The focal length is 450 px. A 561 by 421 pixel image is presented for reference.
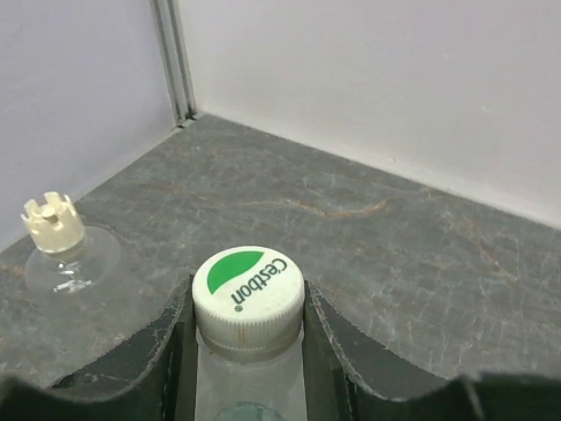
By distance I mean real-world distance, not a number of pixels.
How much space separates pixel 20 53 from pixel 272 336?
0.570 metres

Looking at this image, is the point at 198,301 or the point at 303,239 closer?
the point at 198,301

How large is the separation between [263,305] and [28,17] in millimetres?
572

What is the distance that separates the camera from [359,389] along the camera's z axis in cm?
6.6

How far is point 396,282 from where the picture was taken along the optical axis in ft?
1.516

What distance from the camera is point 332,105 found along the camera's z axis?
2.066ft

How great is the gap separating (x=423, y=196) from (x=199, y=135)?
1.122 ft

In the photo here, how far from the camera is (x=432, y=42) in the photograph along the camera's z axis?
1.676 ft

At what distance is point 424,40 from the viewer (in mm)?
515

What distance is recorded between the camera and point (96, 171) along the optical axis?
2.251 ft

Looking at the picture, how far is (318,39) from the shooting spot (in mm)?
586

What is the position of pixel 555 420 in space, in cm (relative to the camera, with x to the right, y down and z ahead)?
(2.0, 1.5, 3.2)

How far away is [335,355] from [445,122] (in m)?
0.520

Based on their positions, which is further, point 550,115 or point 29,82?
point 29,82

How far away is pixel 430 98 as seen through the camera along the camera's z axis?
54.8cm

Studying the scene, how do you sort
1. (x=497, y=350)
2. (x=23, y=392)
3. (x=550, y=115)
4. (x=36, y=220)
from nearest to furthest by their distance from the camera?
(x=23, y=392) < (x=36, y=220) < (x=497, y=350) < (x=550, y=115)

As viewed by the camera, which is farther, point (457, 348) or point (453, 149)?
point (453, 149)

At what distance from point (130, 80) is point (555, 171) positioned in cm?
58.5

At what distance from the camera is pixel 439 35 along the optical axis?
502 mm

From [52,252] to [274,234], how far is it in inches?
10.82

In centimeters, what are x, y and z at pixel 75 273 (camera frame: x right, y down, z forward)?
(-14.0, 4.3, 29.9)

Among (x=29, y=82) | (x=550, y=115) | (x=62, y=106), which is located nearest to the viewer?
(x=550, y=115)

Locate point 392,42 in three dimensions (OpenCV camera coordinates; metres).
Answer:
(0.129, -0.195, 0.536)
